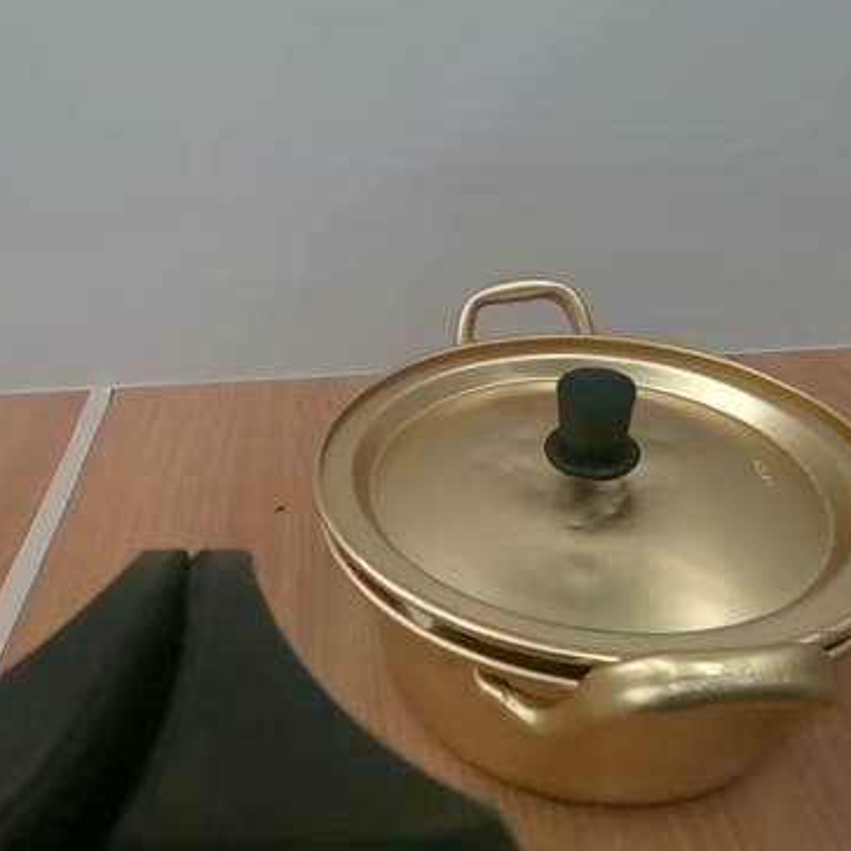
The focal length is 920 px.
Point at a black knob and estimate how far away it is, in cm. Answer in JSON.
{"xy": [594, 446], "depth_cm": 26.8}
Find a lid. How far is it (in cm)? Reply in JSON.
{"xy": [584, 498], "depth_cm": 26.1}
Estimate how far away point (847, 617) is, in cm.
21.0
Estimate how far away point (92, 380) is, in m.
0.511
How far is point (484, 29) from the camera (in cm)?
41.0
